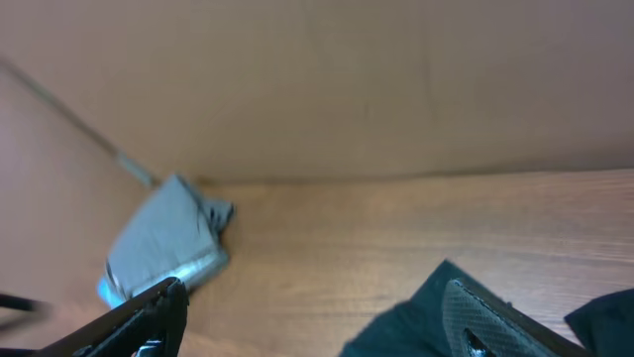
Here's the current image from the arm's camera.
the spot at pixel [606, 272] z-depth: 43 cm
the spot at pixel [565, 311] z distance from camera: 42 cm
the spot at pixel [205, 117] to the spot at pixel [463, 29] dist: 50 cm
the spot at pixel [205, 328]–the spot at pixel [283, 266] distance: 19 cm
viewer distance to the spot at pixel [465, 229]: 55 cm
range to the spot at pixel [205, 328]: 61 cm
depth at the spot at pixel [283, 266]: 64 cm
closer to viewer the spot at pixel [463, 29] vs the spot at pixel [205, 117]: the spot at pixel [463, 29]
